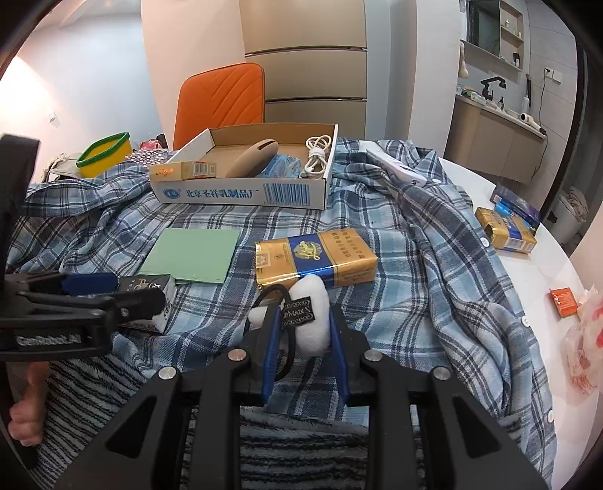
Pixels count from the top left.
the cardboard box @ (x=245, y=194) depth estimate:
251mm
the plaid shirt @ (x=433, y=264) distance from the gold pack @ (x=316, y=259):
99mm
distance the cardboard box @ (x=245, y=194) to pixel (x=296, y=139):
179mm
